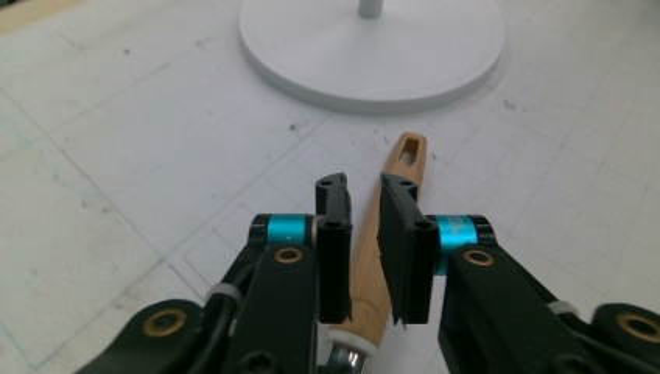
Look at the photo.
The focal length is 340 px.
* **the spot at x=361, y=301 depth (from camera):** 137 mm
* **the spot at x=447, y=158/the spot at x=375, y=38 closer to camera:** the spot at x=447, y=158
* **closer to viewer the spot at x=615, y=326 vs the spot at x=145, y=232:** the spot at x=615, y=326
